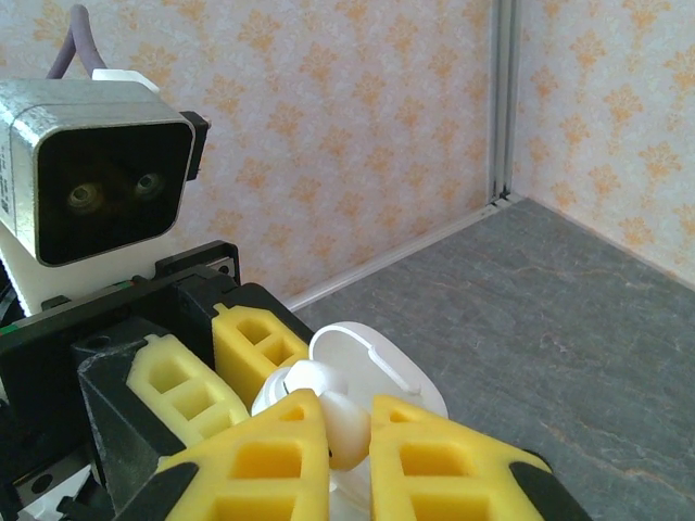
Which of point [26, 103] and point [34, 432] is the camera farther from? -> point [34, 432]
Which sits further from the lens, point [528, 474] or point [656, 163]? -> point [656, 163]
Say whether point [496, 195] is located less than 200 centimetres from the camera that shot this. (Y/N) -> Y
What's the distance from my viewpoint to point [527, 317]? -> 62 centimetres
